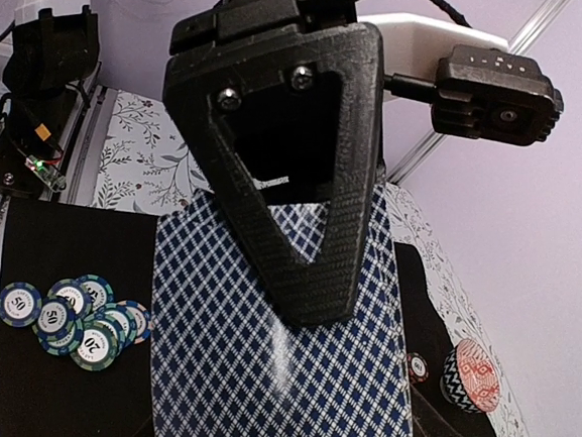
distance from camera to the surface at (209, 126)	8.9 cm
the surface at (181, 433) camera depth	5.9 cm
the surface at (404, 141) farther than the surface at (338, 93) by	70.9 cm
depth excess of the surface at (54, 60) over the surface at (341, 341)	15.3 cm
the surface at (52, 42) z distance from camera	21.7 cm
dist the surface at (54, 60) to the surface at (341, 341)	31.1 cm
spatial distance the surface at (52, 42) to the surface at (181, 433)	30.8 cm
